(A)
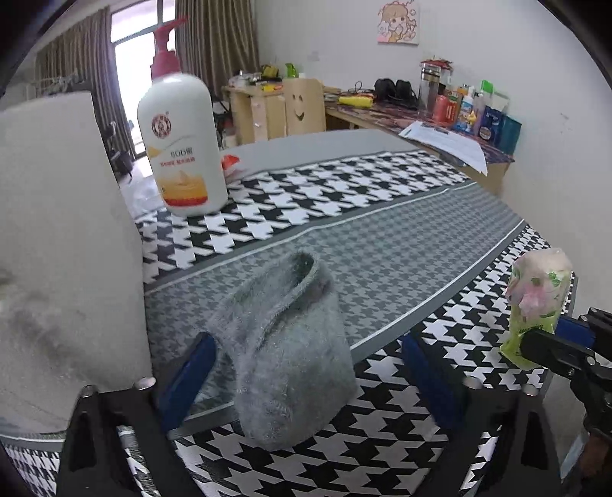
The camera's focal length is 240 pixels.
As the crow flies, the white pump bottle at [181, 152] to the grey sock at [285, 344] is 175 mm.
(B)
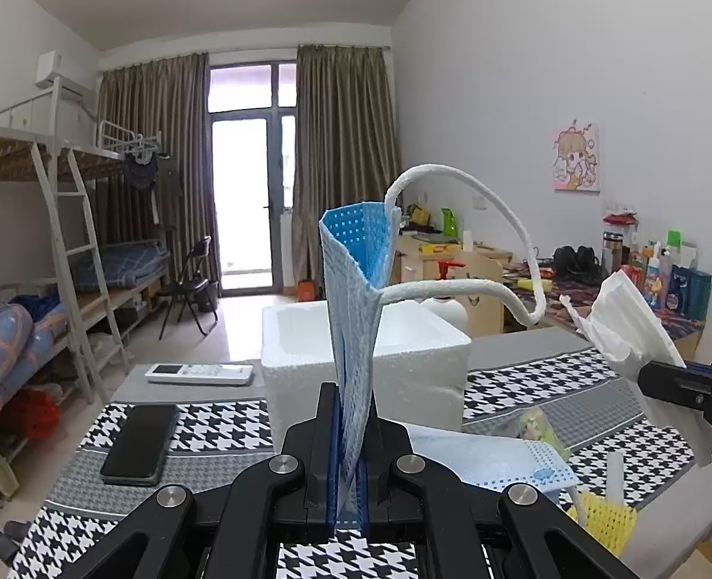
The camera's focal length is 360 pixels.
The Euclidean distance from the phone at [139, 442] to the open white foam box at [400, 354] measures 342 mm.
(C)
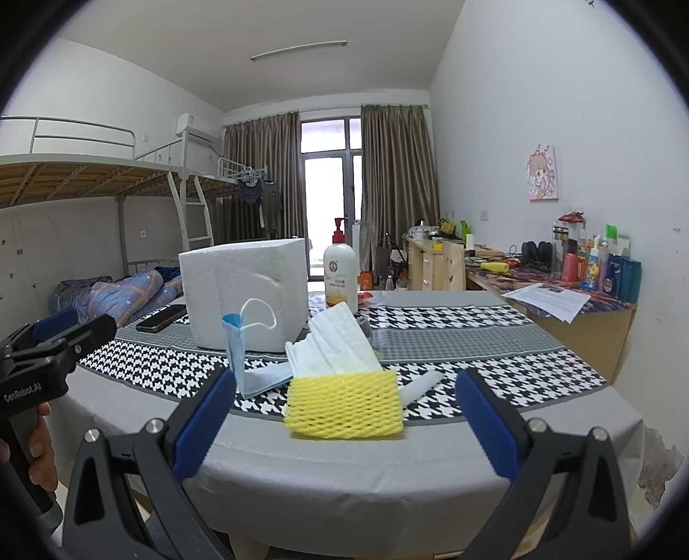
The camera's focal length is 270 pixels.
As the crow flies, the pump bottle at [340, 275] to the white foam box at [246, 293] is 208 mm.
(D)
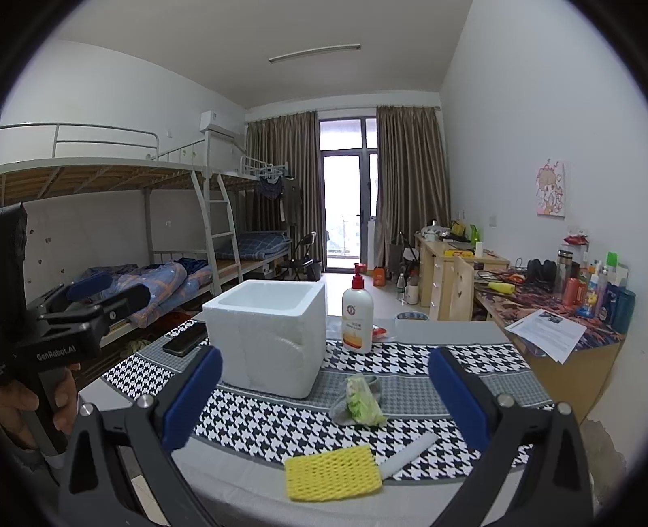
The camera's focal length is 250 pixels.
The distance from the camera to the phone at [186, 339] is 548 mm.
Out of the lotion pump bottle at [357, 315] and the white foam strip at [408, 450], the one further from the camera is the lotion pump bottle.
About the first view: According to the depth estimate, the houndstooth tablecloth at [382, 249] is 188 mm from the camera.
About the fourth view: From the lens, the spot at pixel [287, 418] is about 341 mm away.
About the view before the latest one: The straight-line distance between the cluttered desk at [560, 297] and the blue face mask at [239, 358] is 808 mm.
